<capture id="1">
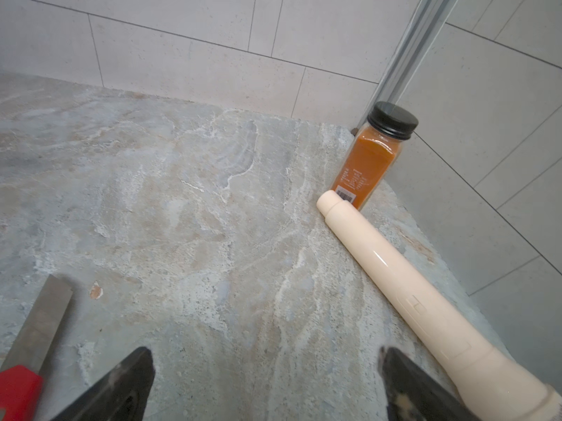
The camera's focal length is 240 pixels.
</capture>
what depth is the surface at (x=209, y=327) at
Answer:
0.159 m
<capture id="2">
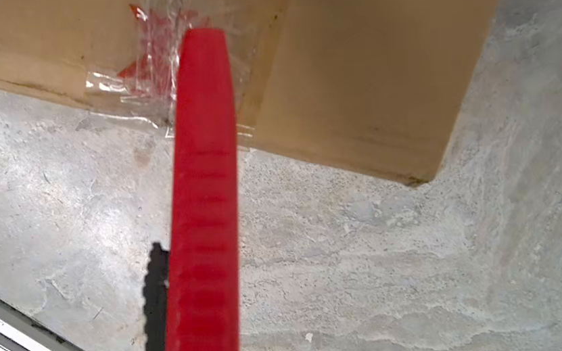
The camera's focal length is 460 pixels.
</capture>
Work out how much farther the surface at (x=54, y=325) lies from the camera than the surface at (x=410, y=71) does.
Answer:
0.122 m
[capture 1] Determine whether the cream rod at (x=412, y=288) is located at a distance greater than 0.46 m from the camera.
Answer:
no
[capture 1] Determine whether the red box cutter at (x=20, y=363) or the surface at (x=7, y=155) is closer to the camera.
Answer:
the red box cutter at (x=20, y=363)
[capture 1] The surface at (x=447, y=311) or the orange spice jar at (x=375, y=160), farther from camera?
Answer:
the orange spice jar at (x=375, y=160)
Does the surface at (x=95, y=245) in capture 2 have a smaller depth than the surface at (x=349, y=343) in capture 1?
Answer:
no
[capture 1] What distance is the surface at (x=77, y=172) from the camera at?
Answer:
0.218 m
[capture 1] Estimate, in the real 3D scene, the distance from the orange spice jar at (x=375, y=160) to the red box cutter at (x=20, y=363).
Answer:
0.291 m
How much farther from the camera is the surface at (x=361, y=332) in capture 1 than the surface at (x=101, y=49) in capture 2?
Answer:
0.042 m
